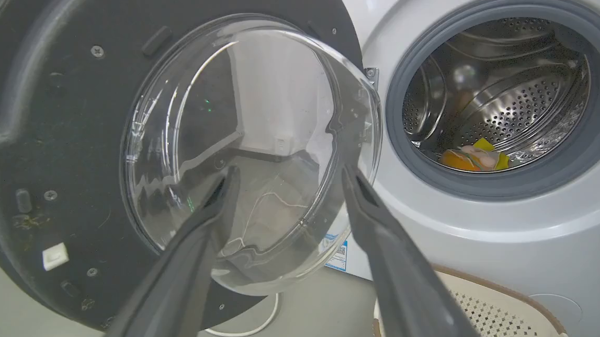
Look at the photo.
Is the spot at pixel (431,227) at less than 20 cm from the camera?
no
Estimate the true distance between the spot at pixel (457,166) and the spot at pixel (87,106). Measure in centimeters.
~73.4 cm
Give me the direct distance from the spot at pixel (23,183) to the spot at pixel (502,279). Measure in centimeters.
~71.9 cm
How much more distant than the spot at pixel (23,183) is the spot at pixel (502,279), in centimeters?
~35.5 cm
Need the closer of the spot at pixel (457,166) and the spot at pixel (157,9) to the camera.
the spot at pixel (157,9)
